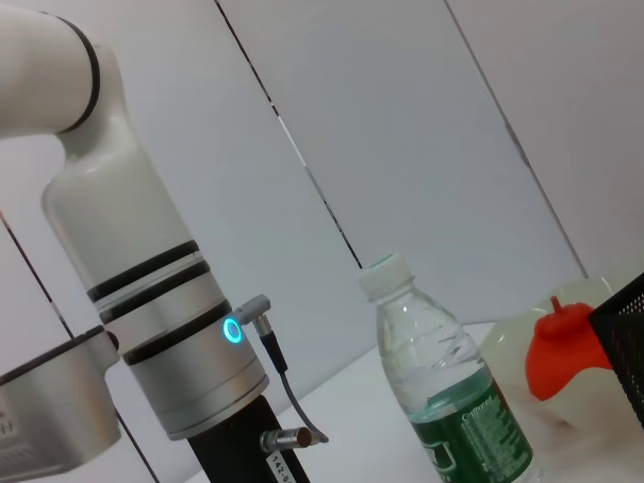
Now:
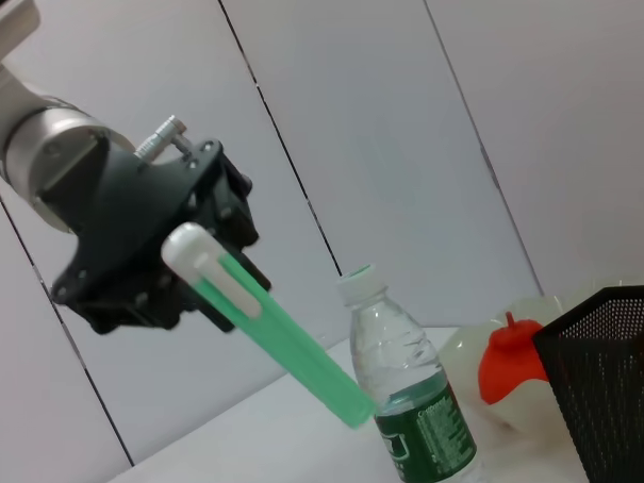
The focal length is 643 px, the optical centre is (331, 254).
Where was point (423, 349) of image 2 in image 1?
[460, 344]
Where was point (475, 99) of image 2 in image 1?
[493, 71]
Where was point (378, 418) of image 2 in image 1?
[417, 426]
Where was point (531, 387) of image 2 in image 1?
[588, 377]
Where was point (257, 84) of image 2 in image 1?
[262, 85]
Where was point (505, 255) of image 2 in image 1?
[541, 239]
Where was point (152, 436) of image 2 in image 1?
[183, 462]
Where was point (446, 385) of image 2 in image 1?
[491, 383]
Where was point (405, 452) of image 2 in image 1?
[450, 462]
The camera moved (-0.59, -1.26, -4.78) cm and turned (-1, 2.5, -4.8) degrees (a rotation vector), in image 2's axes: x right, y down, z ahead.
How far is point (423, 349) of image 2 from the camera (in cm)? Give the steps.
Match in image 1: (460, 344)
Lens distortion: small
Corrected for the turn = (460, 344) rotated by (1, -2.5, 4.8) degrees = (423, 341)
Parallax in y = 341 - 349 = -8 px, too small to triangulate
Estimated depth ≈ 43.9 cm
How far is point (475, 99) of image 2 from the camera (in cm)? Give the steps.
Match in image 1: (493, 71)
Lens distortion: small
Corrected for the turn = (493, 71) rotated by (1, -2.5, 4.8) degrees = (479, 74)
Parallax in y = 74 - 99 = -25 px
Pixels from centre = 74 - 254 = -180 px
Depth = (focal length · move down - pixels from centre · move ahead) / parallax = (643 · (-1.26) - (-180) · (-4.78)) / (-25) = (-810.18 - 860.4) / (-25) = -1670.58 / (-25) = 66.8 cm
